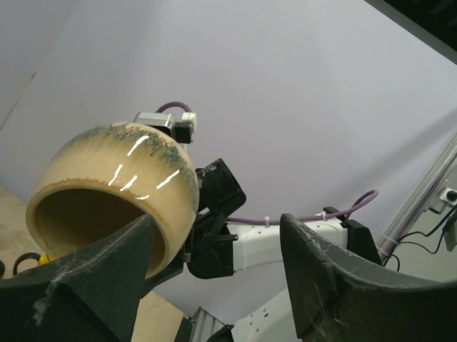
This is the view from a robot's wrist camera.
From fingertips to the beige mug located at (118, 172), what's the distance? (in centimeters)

6.0

